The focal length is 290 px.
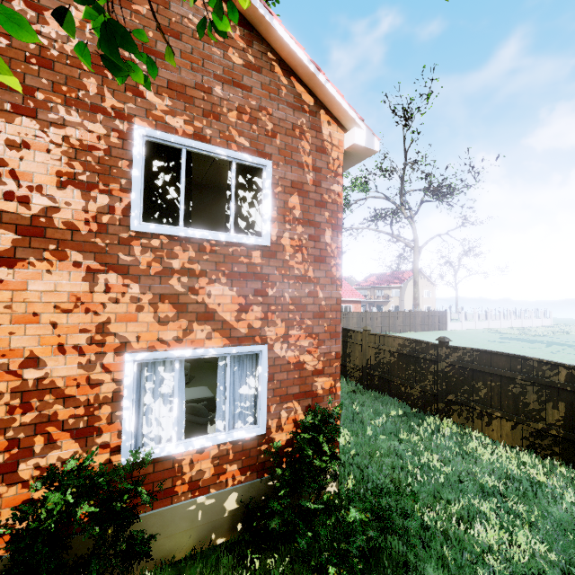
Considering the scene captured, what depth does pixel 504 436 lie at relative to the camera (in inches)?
279

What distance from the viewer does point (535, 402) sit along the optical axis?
6.57 metres

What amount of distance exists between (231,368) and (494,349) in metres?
24.8

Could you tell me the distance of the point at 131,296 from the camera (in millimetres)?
3760

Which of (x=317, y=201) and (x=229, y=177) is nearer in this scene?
(x=229, y=177)

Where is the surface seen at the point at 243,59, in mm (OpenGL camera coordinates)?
(-693, 3621, -4570)

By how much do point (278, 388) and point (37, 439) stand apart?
121 inches

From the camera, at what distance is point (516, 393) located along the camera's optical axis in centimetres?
690

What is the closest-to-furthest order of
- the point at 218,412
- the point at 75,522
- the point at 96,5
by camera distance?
the point at 96,5
the point at 75,522
the point at 218,412

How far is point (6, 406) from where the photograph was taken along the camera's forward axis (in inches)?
125

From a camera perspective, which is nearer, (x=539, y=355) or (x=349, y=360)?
(x=349, y=360)

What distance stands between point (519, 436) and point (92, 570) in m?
8.44

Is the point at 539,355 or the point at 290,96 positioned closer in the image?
the point at 290,96

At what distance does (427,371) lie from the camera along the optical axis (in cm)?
898

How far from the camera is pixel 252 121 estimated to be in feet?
15.2

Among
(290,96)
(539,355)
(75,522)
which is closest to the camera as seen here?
(75,522)

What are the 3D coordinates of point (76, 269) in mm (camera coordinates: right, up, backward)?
(-2558, 213, -3490)

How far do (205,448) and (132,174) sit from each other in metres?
3.92

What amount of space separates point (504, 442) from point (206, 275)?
818cm

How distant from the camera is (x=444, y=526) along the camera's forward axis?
4449 mm

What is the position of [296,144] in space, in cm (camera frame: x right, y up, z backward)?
(16, 250, -501)

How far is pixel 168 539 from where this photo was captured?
3.90 m

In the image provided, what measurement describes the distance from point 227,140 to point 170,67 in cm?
117
